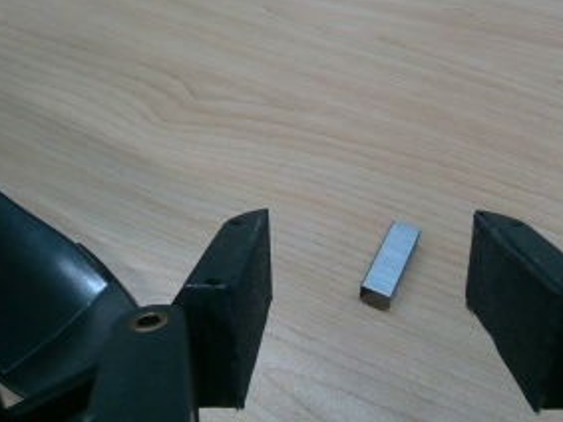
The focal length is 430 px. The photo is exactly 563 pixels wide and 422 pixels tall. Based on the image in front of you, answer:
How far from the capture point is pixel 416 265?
0.17m

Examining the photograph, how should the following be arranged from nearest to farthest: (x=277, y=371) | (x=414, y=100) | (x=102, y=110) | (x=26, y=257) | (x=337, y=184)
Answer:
(x=277, y=371), (x=26, y=257), (x=337, y=184), (x=414, y=100), (x=102, y=110)

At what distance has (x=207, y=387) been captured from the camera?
76 mm

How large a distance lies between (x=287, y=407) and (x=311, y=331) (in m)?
0.03

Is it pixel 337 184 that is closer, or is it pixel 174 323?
pixel 174 323

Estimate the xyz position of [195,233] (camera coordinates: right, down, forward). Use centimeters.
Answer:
(-3.7, 1.0, 19.9)

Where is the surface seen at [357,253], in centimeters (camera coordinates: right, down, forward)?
(3.3, 1.8, 18.3)

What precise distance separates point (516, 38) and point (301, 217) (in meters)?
0.20

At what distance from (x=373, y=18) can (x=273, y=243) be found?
20.0 cm

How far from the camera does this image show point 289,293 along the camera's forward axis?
0.572ft

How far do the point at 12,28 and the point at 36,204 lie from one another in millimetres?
184

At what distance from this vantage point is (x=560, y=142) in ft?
0.69

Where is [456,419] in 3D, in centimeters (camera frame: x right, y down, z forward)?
(5.8, 7.0, 13.7)

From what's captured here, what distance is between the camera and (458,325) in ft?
0.52

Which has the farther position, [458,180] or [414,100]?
[414,100]

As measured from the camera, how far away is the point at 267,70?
274 millimetres

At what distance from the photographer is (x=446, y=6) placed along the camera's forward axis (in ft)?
1.00

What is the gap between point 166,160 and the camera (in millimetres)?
230

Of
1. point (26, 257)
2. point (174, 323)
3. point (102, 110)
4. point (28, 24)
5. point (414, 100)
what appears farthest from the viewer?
point (28, 24)

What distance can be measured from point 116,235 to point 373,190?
119mm

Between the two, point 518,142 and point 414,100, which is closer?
point 518,142

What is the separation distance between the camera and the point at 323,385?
0.15m

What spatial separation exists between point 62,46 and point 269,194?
20.3 cm
